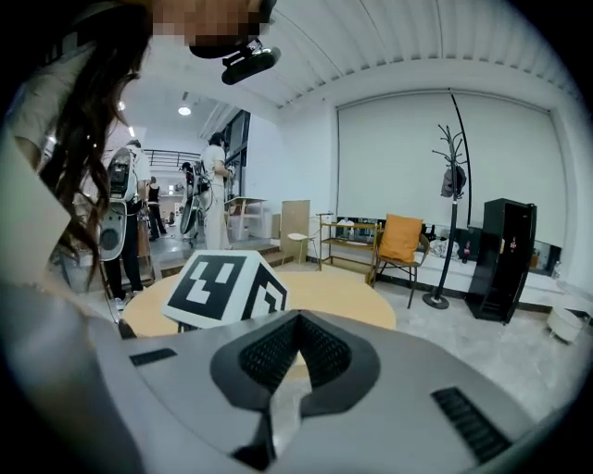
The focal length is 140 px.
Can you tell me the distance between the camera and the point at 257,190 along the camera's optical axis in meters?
2.90

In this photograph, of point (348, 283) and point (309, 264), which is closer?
point (348, 283)

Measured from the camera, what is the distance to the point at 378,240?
1.36 meters

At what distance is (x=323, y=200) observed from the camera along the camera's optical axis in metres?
1.95

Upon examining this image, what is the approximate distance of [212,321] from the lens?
0.07m

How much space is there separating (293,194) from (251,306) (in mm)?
2355

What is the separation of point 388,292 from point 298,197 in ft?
5.99

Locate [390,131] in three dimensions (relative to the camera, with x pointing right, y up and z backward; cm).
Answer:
(115.4, 140.0, -134.6)

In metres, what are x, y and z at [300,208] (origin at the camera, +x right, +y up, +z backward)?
(0.004, 0.514, -2.207)

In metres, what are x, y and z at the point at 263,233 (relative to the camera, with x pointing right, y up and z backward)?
(-0.706, 0.136, -2.634)

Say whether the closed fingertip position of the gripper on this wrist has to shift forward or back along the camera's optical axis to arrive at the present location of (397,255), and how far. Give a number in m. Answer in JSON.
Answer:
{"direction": "forward", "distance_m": 1.084}

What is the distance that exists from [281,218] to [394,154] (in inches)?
78.25

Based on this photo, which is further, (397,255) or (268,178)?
(268,178)

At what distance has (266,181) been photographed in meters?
2.67

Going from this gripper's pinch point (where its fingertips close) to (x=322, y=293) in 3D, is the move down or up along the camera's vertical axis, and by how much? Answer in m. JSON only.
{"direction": "down", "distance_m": 0.152}

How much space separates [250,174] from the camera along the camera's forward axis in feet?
9.88

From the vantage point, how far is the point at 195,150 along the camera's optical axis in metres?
5.04

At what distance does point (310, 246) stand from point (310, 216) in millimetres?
476

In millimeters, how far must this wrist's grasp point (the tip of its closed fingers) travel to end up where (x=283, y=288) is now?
25

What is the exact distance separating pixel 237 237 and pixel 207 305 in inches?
102.11

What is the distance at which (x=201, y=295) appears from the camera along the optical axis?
0.254 feet

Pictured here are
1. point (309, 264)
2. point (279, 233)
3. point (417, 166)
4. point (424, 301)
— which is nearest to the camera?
point (424, 301)

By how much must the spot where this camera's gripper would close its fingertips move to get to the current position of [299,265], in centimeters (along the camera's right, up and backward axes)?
(-0.4, -31.5, -198.2)

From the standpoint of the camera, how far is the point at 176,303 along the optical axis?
0.07 m

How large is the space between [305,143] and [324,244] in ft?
5.37

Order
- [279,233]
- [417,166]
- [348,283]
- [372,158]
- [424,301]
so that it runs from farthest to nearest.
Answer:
[279,233], [372,158], [417,166], [424,301], [348,283]

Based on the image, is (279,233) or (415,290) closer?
(415,290)
